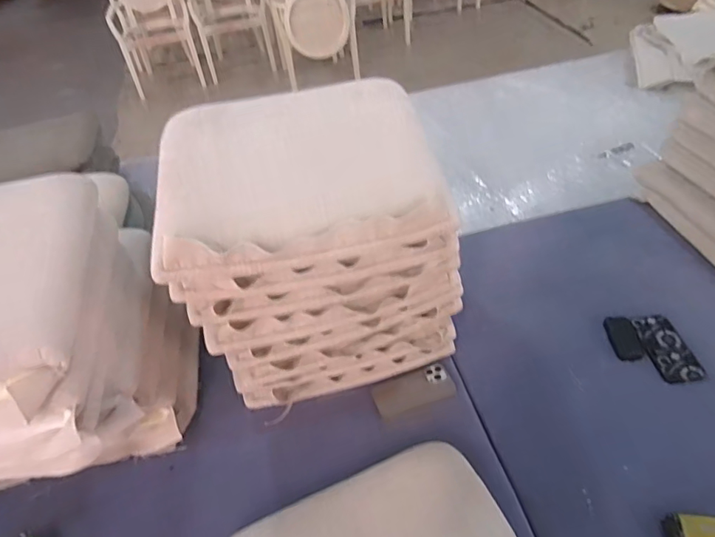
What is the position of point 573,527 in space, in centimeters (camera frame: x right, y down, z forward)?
(36.5, 43.7, 86.1)

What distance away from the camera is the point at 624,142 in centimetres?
200.0

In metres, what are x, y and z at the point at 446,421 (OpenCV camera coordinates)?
(0.177, 0.304, 1.013)

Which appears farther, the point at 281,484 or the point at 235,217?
the point at 281,484

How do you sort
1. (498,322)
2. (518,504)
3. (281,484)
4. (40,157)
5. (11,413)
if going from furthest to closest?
(40,157) > (498,322) > (281,484) > (518,504) > (11,413)

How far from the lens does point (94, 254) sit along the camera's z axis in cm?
88.8

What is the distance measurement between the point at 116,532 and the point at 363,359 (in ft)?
1.801

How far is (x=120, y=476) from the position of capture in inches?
38.82

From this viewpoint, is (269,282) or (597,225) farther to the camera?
(597,225)

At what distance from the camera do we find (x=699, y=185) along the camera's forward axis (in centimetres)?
123.9

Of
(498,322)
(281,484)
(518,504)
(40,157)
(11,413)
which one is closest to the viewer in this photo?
(11,413)

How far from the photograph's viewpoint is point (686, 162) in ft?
4.234

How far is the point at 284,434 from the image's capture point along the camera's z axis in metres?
1.037

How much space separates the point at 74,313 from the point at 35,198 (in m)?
0.244

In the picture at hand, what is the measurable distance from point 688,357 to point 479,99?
5.220ft

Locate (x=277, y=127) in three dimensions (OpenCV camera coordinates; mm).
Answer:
(-142, -249, 900)

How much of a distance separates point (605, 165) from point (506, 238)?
0.845m

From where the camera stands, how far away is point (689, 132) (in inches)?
49.51

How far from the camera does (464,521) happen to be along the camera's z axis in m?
0.775

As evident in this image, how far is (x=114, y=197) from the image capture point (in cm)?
154.6

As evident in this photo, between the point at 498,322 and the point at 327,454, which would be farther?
the point at 498,322

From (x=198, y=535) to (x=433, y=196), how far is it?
0.727 m

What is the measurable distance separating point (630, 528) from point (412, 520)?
38.3 cm
